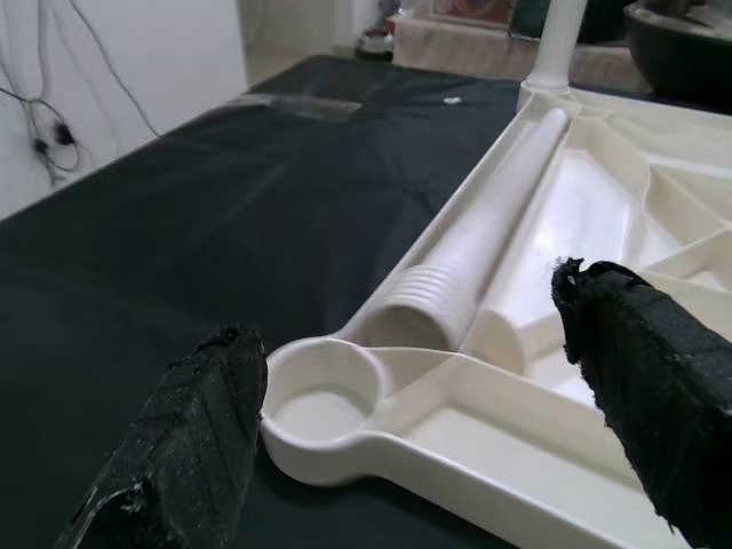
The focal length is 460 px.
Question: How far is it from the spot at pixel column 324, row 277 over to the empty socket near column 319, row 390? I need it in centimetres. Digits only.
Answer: 9.1

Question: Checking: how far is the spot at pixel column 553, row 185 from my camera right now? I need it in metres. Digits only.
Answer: 0.321

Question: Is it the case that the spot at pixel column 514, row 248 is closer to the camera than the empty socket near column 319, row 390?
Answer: No.

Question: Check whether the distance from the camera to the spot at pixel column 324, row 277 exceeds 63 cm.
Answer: No.

